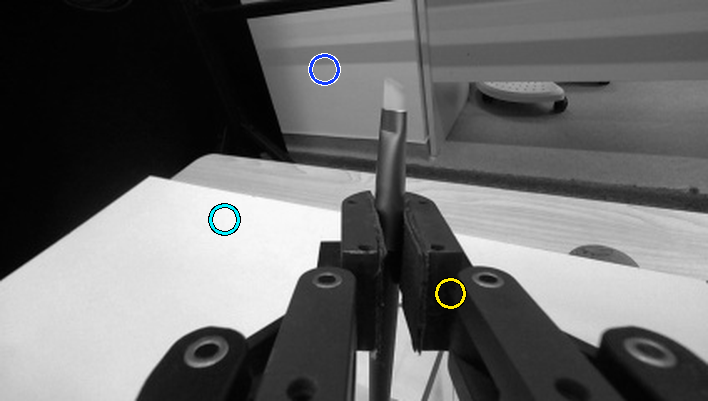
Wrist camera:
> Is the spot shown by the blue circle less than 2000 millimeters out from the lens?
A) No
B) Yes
B
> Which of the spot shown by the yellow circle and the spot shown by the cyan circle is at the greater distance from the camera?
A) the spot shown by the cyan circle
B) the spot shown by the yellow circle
A
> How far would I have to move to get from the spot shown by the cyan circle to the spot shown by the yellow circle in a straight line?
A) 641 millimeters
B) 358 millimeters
B
